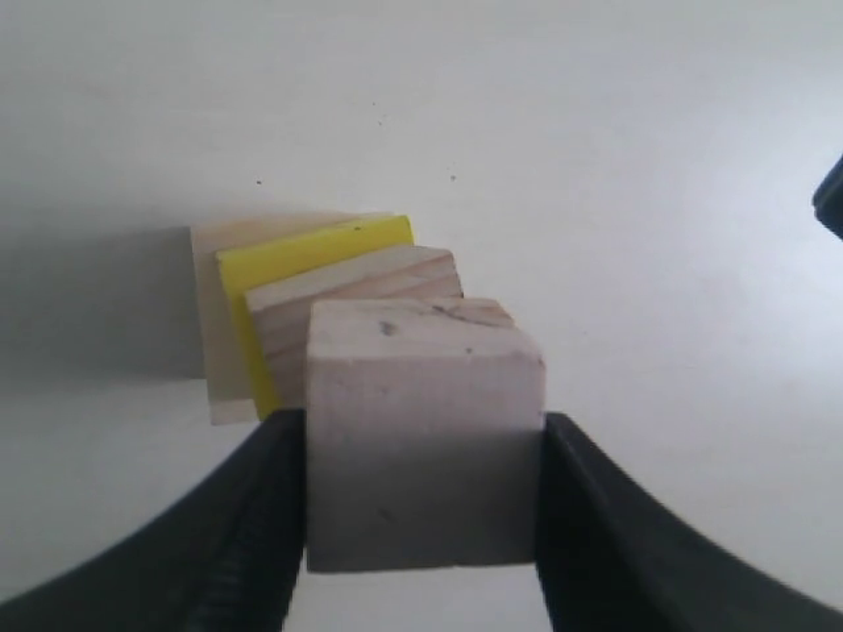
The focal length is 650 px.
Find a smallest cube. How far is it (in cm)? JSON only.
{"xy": [426, 389], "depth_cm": 10.8}
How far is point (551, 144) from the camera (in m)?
0.367
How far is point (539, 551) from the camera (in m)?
0.110
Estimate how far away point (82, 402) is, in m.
0.307
